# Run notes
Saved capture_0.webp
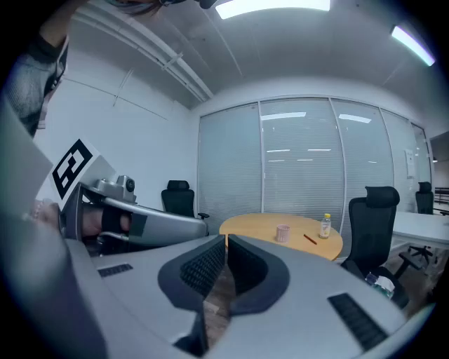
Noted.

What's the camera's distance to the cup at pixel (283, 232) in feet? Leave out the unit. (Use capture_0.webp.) 1.9
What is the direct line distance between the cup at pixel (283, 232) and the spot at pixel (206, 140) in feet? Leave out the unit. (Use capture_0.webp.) 5.6
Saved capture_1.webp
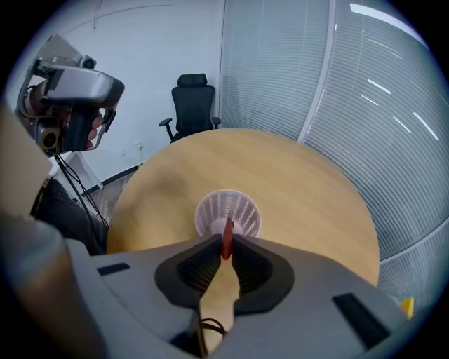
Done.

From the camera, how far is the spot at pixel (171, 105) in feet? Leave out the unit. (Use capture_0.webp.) 4.8
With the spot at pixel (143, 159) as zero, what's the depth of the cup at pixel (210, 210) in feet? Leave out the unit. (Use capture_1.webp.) -3.9
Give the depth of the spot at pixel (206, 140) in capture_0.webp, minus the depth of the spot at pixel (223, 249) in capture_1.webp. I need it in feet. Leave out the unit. 5.4
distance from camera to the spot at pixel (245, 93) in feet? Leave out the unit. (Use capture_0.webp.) 4.8
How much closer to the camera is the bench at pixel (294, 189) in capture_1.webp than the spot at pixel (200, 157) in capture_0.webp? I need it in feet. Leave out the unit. 4.9
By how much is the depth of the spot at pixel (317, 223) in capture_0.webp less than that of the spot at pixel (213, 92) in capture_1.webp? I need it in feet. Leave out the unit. 0.9
